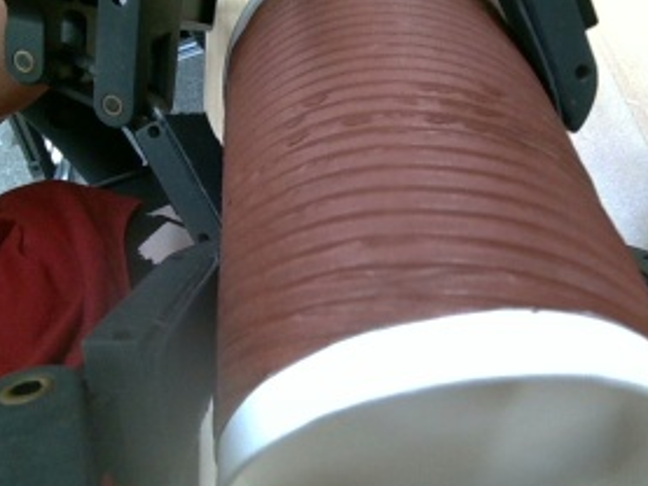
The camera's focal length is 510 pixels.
Which lies at a shorter distance from the camera: point 29,66 or point 459,146?
Point 459,146

What's the depth to point 541,66, in centimeters?
10.2 cm

Report the depth value at point 590,433. Give it in centimeters.
5.8 cm

